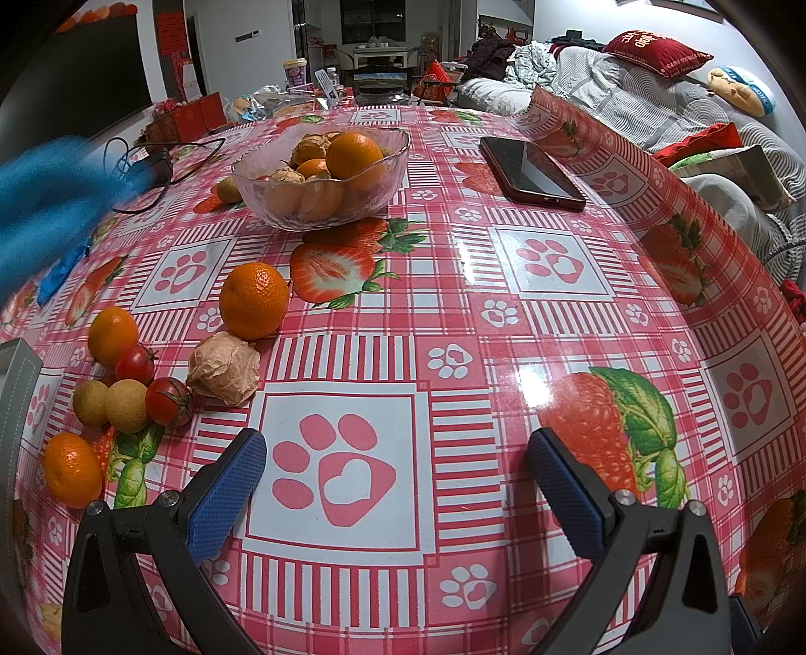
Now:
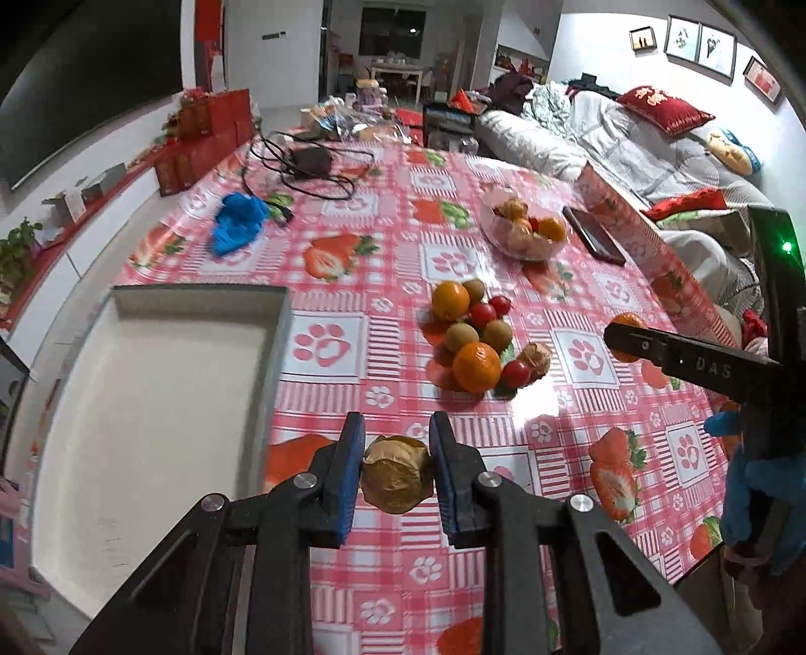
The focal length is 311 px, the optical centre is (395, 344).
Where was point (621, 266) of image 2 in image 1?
[575, 211]
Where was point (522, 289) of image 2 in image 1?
hidden
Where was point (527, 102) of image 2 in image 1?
[509, 65]
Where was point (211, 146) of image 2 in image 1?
hidden
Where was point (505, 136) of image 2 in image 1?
[484, 102]
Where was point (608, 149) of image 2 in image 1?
[600, 103]
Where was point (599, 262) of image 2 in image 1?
[522, 207]
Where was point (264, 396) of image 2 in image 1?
out of view
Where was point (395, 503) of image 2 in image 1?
moved
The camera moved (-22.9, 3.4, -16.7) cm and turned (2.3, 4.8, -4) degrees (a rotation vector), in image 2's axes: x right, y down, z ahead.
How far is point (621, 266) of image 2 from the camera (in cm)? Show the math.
Same point in image 1: (575, 211)
Lens distortion: too large to triangulate
Estimated depth ≈ 40.2 cm
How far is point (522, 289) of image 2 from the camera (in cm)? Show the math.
Same point in image 1: hidden, so can't triangulate
Estimated depth ≈ 32.3 cm
